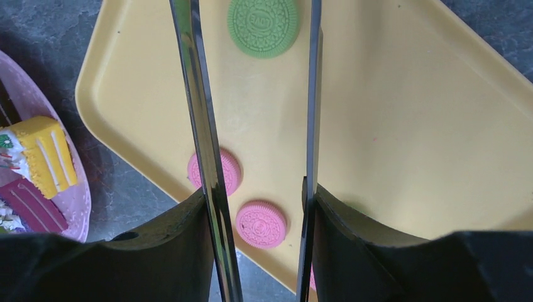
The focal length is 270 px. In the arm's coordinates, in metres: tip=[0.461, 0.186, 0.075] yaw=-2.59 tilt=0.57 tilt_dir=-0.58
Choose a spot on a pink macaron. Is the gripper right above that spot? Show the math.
Pink macaron: pixel (261, 223)
Going straight down, the gripper lands at: (282, 148)
Gap right in the image ≈ -0.015 m
Gap up in the image ≈ -0.067 m
Image right, in the arm's axes = (cos(yaw), sin(yaw)) = (cos(-2.59), sin(-2.59)) = (-0.852, -0.524)
Image up, in the arm's axes = (-sin(yaw), cos(yaw)) = (0.524, -0.852)
Move = gap right × image right + gap up × image up = -0.015 × (-0.852, -0.524) + (-0.067) × (0.524, -0.852) = (-0.022, 0.065) m
New position = tip + move = (0.461, 0.186) + (-0.022, 0.065) = (0.439, 0.251) m
Length of the move = √((-0.022)² + 0.065²) = 0.069 m
Lined up (within 0.02 m)? 0.069 ≥ 0.02, so no
